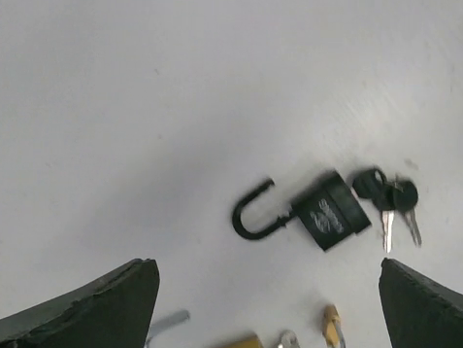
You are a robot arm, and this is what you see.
The black padlock at (x=329, y=215) gets reached by a sideways scan starting at the image centre if the scan goes which way, left or right?
Right

Taking image rows numbered from the bottom, is the row of the black padlock at (x=329, y=215) minus the row of the small brass padlock at (x=333, y=334) negative or positive?
Positive

If the gripper slid straight sideways into the black padlock at (x=329, y=215), which side of the black padlock at (x=329, y=215), as the camera sees it, would not take the hit, right or left?
Right

